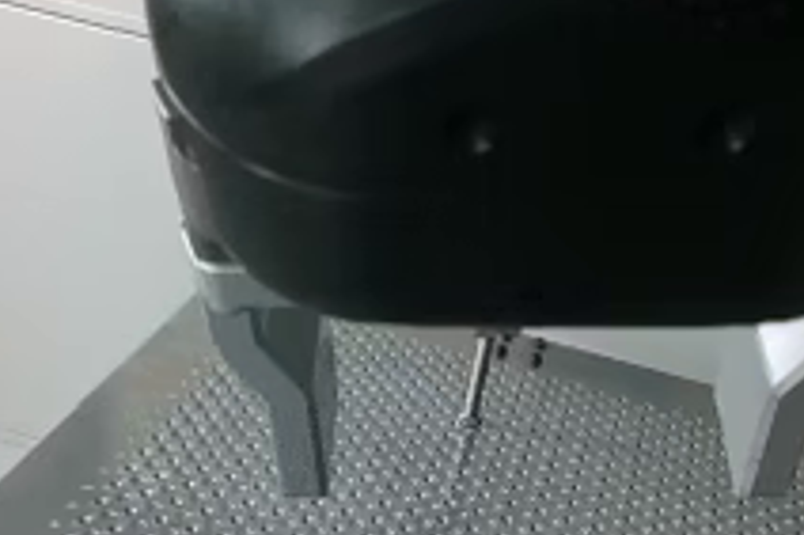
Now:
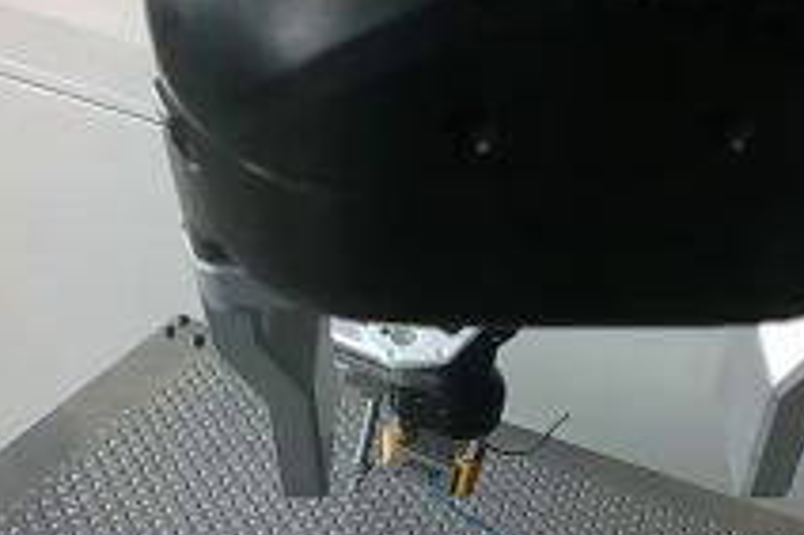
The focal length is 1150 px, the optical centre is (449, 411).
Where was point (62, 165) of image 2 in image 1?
[78, 101]
